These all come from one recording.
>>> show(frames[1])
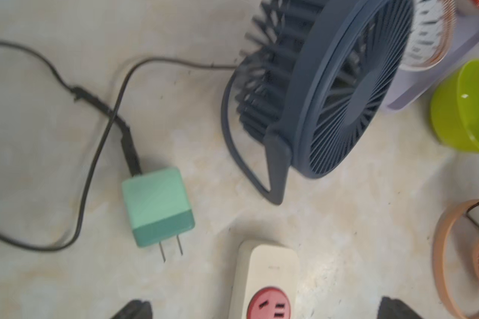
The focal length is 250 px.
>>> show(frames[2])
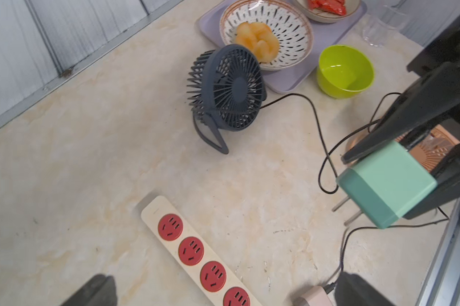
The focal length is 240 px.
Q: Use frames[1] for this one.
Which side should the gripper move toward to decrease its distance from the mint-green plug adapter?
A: Left
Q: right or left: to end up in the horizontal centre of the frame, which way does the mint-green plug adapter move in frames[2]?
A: Left
